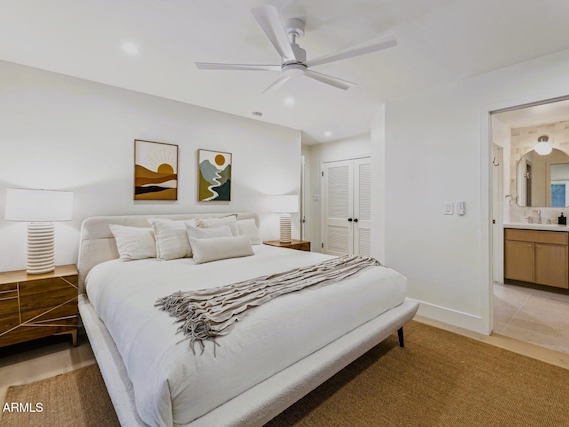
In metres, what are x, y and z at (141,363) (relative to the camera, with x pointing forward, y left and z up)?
(1.23, 0.61, -0.65)

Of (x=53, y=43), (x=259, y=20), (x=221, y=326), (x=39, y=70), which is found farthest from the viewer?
(x=39, y=70)

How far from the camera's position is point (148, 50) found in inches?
90.6

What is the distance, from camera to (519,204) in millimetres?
4379

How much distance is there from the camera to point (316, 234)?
5.80 meters

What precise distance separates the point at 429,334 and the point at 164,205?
3.14 m

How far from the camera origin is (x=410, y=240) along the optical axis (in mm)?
3239

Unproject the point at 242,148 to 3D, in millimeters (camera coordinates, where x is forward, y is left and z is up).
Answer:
(4082, 598, 935)

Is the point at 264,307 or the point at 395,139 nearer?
the point at 264,307

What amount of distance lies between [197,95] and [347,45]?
6.00 feet

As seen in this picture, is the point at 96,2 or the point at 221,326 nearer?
the point at 221,326

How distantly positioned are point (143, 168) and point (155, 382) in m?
2.66

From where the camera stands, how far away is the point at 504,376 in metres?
1.98

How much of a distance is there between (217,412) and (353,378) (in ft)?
3.84

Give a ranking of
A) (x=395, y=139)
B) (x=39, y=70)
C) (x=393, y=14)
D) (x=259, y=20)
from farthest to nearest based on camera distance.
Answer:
(x=395, y=139) → (x=39, y=70) → (x=393, y=14) → (x=259, y=20)

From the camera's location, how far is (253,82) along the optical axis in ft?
9.42

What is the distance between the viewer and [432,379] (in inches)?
76.2

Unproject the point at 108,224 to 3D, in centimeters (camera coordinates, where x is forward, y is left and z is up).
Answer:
(283, 173, -11)

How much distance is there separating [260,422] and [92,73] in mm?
3173

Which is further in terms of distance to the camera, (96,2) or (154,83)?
(154,83)

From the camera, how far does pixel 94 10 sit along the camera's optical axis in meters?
1.85

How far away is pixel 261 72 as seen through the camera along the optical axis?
2631mm

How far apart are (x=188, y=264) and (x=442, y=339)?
2.39 m
